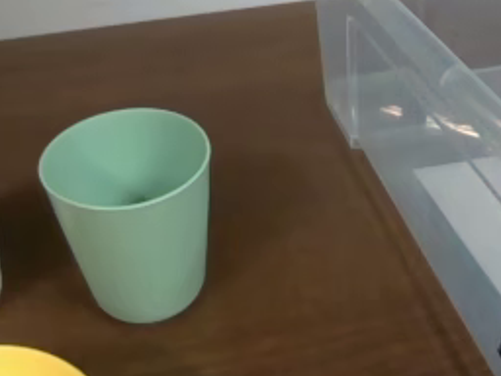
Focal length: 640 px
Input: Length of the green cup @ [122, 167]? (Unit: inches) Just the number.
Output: 4.0
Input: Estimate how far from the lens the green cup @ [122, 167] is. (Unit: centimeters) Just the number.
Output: 33.3
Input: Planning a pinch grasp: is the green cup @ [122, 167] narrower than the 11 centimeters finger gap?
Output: yes
